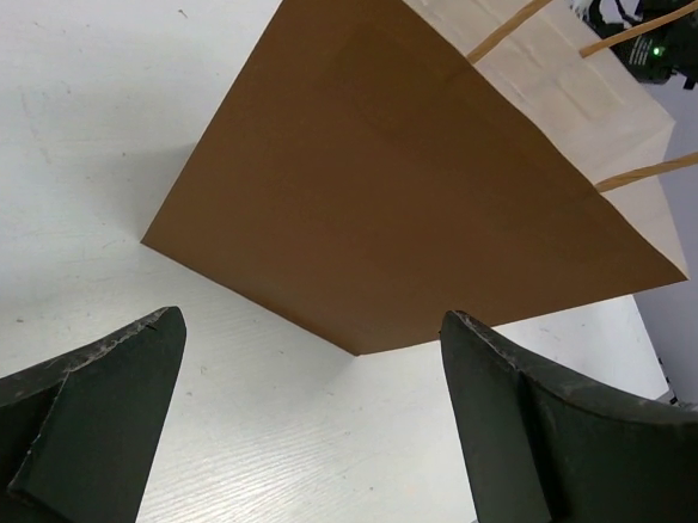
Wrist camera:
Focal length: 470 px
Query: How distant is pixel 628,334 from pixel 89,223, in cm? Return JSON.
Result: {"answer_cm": 69.1}
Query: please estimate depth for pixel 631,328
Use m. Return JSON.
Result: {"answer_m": 0.687}
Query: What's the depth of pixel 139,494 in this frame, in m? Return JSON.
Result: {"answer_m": 0.115}
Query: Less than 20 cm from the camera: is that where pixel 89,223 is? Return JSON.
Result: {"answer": false}
